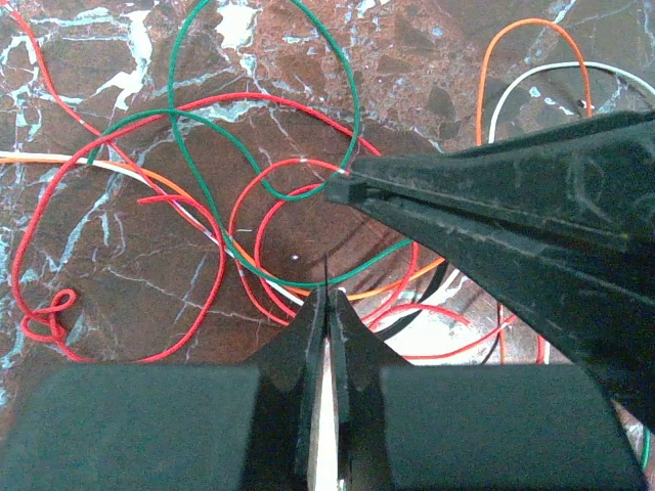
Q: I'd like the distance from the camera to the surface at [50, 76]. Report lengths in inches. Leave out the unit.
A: 5.9
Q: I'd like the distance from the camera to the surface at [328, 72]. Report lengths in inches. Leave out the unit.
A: 6.9
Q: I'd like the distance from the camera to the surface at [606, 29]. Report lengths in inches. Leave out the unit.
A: 8.4
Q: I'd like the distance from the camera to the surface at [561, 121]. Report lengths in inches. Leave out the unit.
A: 8.0
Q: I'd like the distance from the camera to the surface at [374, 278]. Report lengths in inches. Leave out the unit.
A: 6.8
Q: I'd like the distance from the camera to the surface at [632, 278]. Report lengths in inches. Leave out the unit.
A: 2.4
